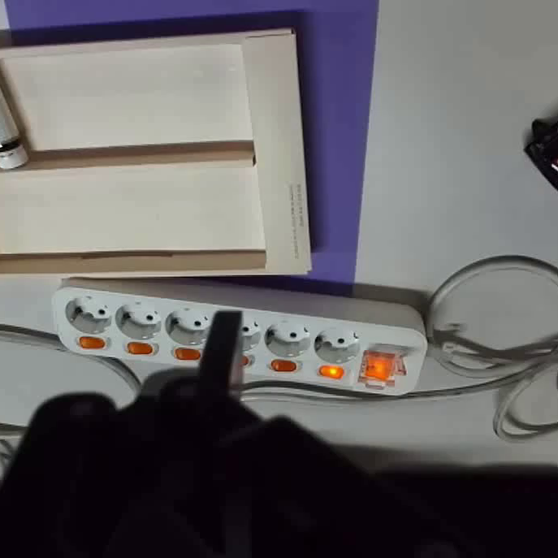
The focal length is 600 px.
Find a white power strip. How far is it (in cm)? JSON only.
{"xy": [332, 341], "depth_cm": 51.6}
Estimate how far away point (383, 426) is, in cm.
59.4
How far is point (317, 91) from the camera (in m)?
0.428
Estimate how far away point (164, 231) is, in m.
0.488
